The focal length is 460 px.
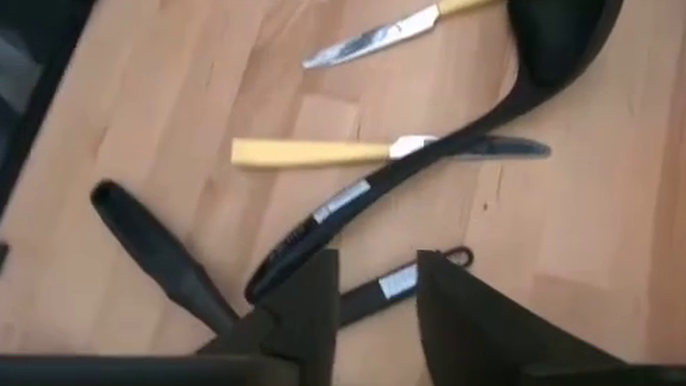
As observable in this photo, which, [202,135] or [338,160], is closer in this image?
[338,160]

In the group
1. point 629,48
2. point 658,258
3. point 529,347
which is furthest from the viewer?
point 629,48

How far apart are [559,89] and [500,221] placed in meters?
0.09

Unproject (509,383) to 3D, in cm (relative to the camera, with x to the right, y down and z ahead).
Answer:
(2.2, 2.6, 6.1)

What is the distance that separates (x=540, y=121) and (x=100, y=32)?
0.35m

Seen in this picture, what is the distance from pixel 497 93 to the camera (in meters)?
0.32

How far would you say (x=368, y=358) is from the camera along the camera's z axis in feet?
0.93

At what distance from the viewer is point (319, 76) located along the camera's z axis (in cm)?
33.4

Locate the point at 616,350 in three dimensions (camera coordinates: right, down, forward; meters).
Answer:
(0.163, 0.093, 0.269)

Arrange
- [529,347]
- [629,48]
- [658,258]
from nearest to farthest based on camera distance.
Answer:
[529,347] → [658,258] → [629,48]

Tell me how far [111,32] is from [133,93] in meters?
0.06

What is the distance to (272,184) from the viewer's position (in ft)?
1.04

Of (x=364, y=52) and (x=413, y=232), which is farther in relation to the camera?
(x=364, y=52)

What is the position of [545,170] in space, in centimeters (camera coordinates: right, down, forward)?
(13.3, -1.5, 29.9)

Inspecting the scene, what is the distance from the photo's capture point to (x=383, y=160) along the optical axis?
1.020 ft

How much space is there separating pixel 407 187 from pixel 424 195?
1.3cm

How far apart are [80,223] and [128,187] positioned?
4.3 cm

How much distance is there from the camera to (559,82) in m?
0.29

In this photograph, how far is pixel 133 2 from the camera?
369mm

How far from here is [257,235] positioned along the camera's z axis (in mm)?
311

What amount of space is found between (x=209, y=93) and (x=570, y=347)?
323 mm

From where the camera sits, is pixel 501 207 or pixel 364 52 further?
pixel 364 52

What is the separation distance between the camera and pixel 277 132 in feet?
1.07
